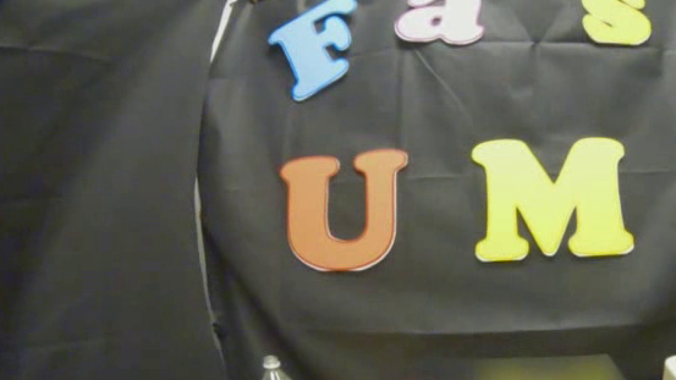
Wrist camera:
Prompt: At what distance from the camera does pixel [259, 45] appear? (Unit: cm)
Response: 122.5 centimetres from the camera.

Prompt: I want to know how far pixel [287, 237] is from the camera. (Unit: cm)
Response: 98.9 centimetres.

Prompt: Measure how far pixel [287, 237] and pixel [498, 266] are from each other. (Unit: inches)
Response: The distance is about 20.1 inches.

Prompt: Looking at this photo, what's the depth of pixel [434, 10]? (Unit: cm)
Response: About 102.8 centimetres from the camera.

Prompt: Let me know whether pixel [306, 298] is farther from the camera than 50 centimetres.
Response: yes

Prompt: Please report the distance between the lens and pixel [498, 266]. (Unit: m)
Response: It's roughly 0.758 metres from the lens.

